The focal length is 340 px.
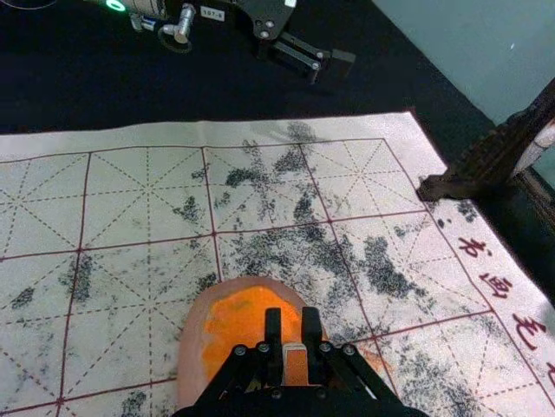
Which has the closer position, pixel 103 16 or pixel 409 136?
pixel 409 136

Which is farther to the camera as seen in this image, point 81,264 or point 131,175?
point 131,175

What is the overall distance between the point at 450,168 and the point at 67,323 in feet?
1.044

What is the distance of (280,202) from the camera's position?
0.298 m

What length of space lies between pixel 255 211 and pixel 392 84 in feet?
0.917

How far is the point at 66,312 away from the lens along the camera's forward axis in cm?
22.0

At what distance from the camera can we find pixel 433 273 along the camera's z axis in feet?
0.893

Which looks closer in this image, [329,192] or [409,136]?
[329,192]

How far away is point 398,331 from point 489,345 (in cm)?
6.5

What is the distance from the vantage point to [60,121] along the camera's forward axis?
0.325 m

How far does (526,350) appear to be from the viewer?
239 millimetres

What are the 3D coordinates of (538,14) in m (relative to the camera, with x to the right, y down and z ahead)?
(0.276, -0.204, 0.356)

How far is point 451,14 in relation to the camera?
458 mm

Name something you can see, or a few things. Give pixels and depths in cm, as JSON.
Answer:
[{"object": "small block", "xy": [295, 366], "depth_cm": 14.6}]

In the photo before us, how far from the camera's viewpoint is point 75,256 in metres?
0.244

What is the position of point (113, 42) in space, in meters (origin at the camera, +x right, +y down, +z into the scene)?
(-0.200, -0.206, 0.418)

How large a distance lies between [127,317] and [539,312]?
11.90 inches

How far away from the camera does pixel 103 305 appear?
225 mm
